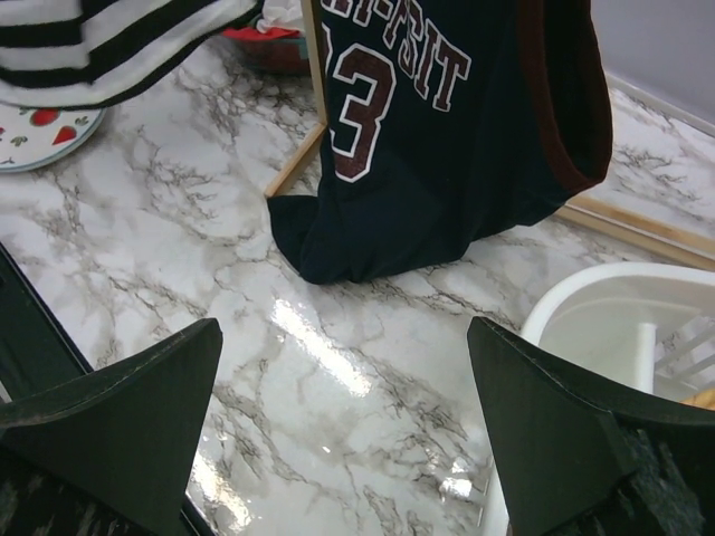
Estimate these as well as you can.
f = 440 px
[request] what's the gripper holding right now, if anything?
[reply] nothing, the jaws are open
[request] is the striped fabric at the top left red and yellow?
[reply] No, the striped fabric is black and white.
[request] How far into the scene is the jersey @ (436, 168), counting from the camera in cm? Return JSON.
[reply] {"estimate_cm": 39.4}
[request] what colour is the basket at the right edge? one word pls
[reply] White
